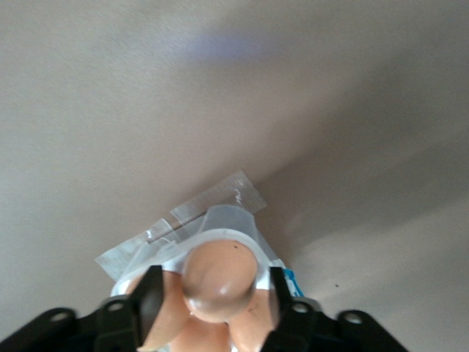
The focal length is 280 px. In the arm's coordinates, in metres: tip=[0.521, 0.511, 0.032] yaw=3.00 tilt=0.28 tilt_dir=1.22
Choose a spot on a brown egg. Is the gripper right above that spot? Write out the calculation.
Brown egg: pixel (220, 268)
Going straight down, the gripper lands at: (217, 280)
Gap right in the picture ≈ 0.004 m
Gap up in the picture ≈ 0.017 m
Picture right, in the arm's axes = (cos(yaw), sin(yaw)) = (cos(3.00), sin(3.00)) = (-0.990, 0.141)
Picture up, in the arm's axes = (-sin(yaw), cos(yaw)) = (-0.141, -0.990)
Move = gap right × picture right + gap up × picture up = 0.004 × (-0.990, 0.141) + 0.017 × (-0.141, -0.990) = (-0.006, -0.016) m
New position = tip + move = (0.521, 0.511) + (-0.006, -0.016) = (0.515, 0.495) m
Length of the move = √((-0.006)² + (-0.016)²) = 0.017 m
Lined up (within 0.02 m)? 0.017 < 0.02, so yes
